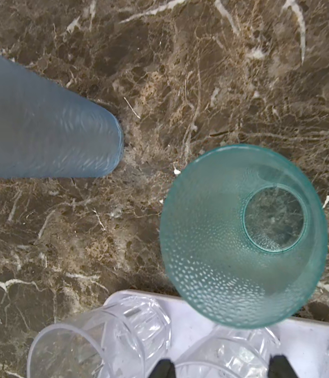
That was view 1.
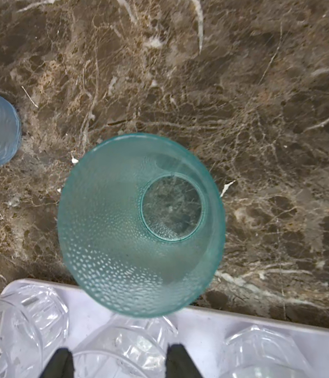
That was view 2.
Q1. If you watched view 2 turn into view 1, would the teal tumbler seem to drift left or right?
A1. right

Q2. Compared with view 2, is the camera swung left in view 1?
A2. yes

